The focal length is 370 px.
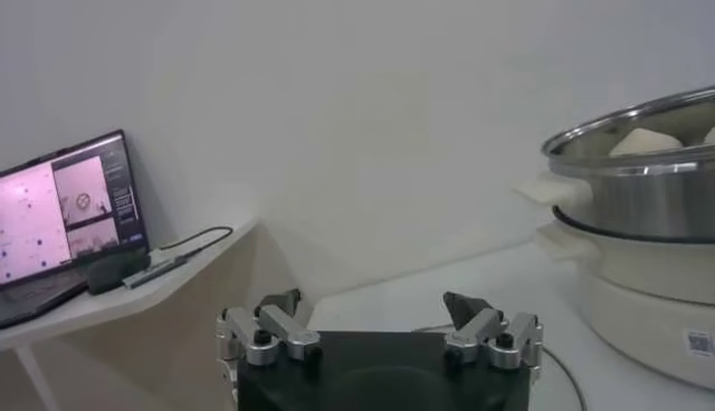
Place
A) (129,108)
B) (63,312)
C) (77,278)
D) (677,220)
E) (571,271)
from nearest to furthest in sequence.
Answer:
(677,220)
(63,312)
(571,271)
(77,278)
(129,108)

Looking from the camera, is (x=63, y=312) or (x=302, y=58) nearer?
(x=63, y=312)

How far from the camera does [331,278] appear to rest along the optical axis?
750 mm

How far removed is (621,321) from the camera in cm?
35.3

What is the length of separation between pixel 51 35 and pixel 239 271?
583 mm

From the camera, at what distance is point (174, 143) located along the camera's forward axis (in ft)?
2.368

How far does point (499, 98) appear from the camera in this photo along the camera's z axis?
0.642 m

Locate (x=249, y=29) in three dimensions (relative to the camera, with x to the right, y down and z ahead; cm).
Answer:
(-19.8, -32.0, 66.0)

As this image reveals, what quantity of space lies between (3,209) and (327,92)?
2.342 ft

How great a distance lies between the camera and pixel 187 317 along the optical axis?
803 mm

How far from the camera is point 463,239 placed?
27.65 inches

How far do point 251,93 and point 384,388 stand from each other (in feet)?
2.153

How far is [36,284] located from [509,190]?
89.5cm

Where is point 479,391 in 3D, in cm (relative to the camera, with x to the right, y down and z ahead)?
(4.2, 6.4, 12.6)

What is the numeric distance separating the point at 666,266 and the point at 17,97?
107.4cm

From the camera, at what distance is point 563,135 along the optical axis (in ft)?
1.451

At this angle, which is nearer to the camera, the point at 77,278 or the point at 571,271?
the point at 571,271

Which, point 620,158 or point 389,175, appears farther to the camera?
point 389,175

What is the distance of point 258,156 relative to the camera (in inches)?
27.96

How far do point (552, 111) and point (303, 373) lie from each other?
65.6 centimetres

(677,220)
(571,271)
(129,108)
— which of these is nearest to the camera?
(677,220)

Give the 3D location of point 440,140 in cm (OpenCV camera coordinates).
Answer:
(14.8, -12.1, 66.8)

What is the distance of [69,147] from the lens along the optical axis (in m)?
0.736
